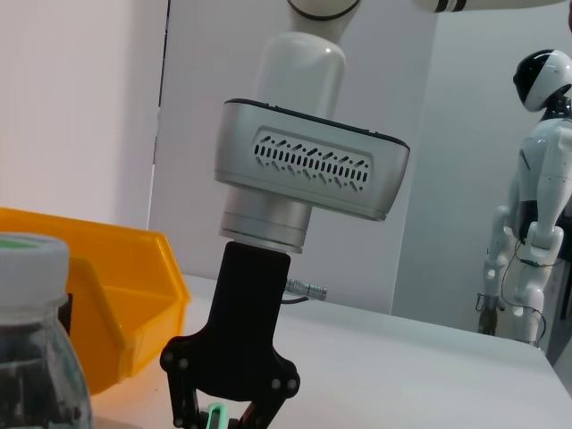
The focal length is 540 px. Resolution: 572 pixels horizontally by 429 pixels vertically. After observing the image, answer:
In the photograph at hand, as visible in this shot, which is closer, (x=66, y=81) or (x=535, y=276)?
(x=66, y=81)

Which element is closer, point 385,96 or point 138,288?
point 138,288

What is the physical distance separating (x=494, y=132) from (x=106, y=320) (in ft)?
7.64

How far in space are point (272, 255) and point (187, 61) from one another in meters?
0.61

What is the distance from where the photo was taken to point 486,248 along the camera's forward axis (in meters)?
2.48

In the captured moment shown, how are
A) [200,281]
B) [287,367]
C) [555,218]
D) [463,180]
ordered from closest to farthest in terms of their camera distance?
[287,367] → [200,281] → [555,218] → [463,180]

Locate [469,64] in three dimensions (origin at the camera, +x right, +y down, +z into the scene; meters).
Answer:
(0.837, -0.669, 2.417)

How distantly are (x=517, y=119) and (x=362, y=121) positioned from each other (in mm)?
1849

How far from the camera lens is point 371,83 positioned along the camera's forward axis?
2.646 feet

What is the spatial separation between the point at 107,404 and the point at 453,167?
2267 mm

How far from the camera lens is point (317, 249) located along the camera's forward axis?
84.7cm

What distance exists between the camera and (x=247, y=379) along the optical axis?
0.33 meters

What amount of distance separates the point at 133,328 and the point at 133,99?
408mm

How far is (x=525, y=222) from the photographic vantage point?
192.1 cm

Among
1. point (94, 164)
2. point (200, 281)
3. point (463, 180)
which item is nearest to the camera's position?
point (94, 164)

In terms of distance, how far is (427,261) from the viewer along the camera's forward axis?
2548 millimetres

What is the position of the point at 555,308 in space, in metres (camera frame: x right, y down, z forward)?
(1.037, 0.348, 2.066)

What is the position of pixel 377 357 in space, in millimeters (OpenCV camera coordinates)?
(112, 161, 623)

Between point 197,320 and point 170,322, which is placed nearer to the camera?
point 170,322

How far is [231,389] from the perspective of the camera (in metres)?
0.33

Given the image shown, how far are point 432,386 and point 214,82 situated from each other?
0.55 metres

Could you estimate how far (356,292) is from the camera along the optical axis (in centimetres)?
84.2

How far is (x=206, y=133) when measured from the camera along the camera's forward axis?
2.840ft
